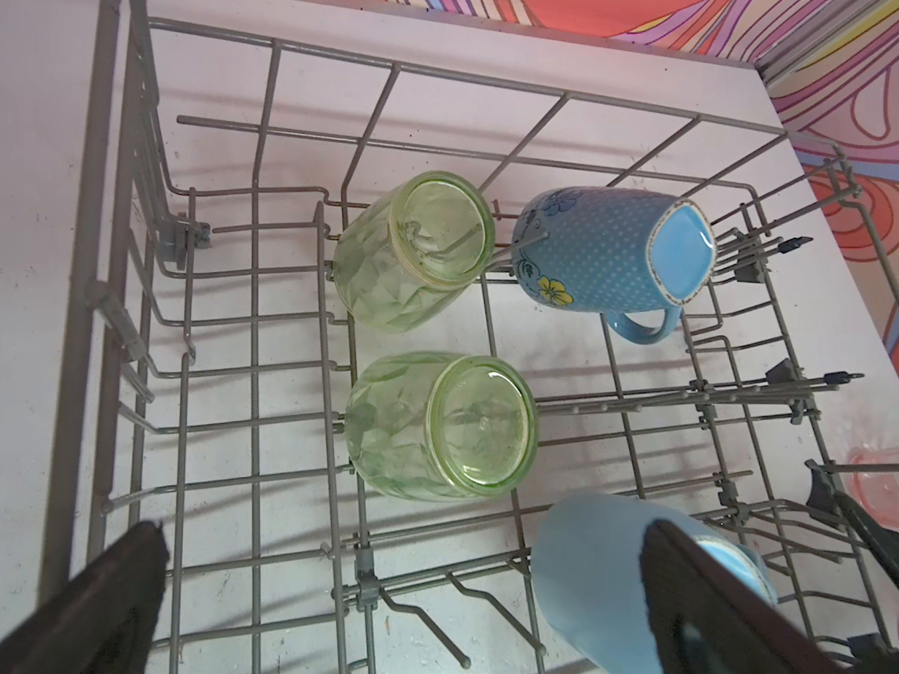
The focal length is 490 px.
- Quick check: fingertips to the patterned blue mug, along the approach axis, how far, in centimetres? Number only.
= 19
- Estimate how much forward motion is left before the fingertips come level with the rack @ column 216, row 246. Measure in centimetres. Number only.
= 26
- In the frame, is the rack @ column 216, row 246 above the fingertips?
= yes
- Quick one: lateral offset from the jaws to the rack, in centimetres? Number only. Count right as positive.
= -13
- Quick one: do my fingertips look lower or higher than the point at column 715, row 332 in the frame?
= lower
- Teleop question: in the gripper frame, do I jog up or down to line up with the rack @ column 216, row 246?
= down
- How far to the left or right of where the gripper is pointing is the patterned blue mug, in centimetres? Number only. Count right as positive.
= +12
